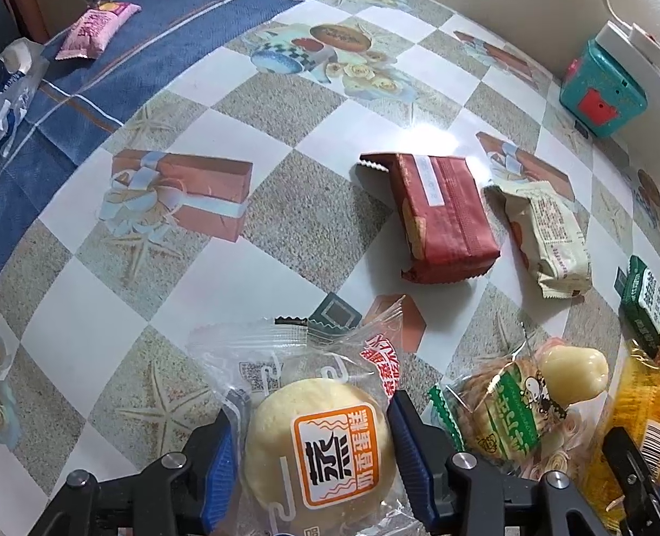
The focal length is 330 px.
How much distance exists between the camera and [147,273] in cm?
14.8

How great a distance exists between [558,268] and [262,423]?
176 millimetres

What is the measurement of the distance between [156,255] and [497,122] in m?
0.26

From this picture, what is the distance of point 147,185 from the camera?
165mm

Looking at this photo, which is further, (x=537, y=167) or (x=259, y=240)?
(x=537, y=167)

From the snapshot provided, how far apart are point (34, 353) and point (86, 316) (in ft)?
0.14

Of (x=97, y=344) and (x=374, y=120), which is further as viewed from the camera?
(x=374, y=120)

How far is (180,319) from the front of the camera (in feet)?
0.47

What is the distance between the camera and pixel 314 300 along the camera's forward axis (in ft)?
0.51

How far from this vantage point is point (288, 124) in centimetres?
19.0

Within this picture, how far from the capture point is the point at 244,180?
17.3 cm

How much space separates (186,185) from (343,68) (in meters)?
0.14

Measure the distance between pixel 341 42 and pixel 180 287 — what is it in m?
0.23

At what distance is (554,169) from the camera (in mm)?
218

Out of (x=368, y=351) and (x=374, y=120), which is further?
(x=374, y=120)

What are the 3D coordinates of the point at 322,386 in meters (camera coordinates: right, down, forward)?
(-0.002, 0.037, 0.098)

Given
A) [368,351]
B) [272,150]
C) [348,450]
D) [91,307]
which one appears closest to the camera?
[348,450]

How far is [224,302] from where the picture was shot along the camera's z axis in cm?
14.9

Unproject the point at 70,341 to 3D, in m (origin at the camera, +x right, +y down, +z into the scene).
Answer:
(-0.134, 0.033, 0.130)

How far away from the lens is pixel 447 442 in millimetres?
79

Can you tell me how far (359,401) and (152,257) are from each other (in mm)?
123

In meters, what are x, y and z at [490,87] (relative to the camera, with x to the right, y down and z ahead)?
(0.143, -0.166, 0.241)

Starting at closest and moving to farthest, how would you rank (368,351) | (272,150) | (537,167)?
(368,351)
(272,150)
(537,167)
